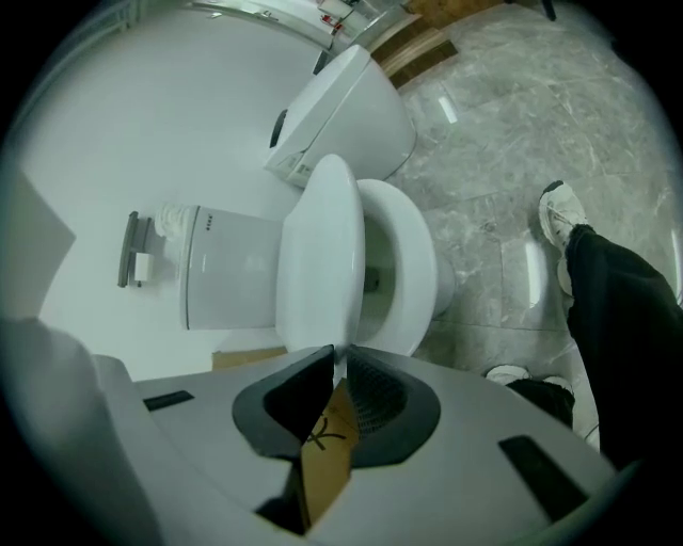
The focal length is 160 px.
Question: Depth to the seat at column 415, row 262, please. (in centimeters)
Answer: About 16.4 centimeters

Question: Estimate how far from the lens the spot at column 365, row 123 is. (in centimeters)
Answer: About 43.7 centimeters

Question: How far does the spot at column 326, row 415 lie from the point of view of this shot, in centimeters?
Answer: About 30.3 centimeters

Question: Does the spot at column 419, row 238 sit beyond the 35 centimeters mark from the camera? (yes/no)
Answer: No

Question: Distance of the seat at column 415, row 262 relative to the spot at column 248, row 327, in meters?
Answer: About 0.491 meters

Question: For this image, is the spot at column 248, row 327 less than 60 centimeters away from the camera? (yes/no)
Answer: Yes

